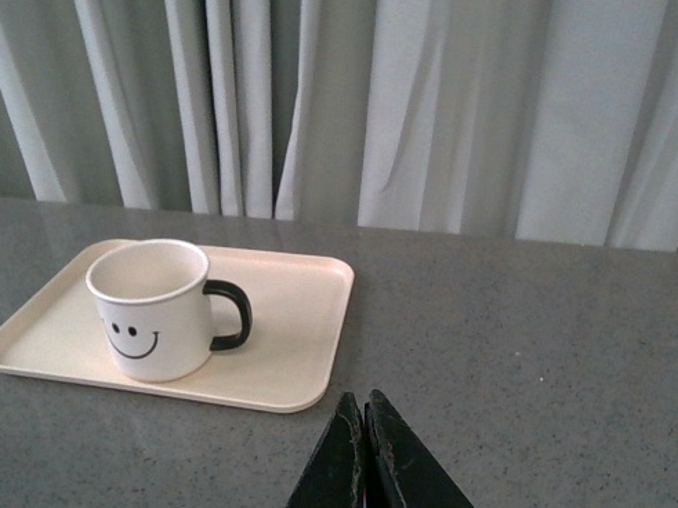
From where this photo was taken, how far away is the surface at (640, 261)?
62.8cm
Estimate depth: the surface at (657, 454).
38.7cm
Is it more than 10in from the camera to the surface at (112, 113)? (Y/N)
Y
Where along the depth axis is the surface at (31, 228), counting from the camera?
68.0cm
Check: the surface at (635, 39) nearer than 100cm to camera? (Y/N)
Y
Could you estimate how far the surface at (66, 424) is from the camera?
40.0cm
